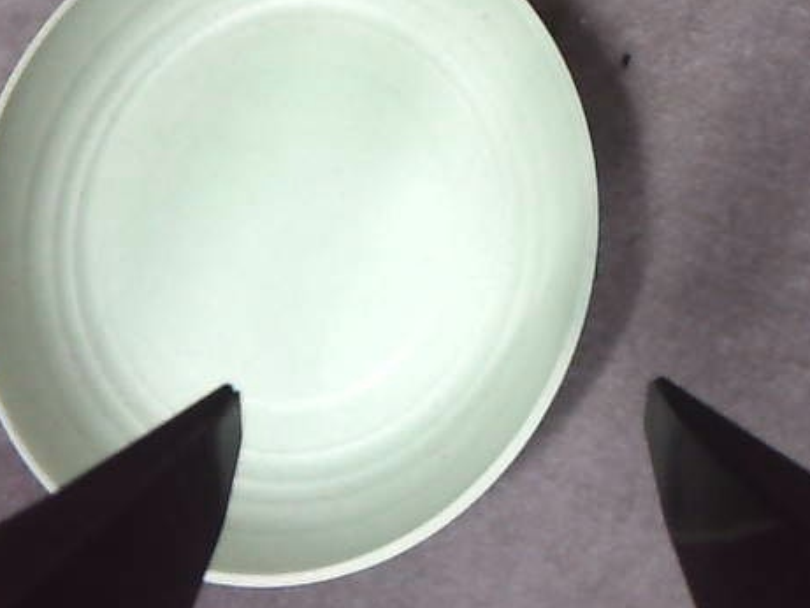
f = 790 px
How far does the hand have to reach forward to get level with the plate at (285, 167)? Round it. 0.14m
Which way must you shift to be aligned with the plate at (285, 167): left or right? left
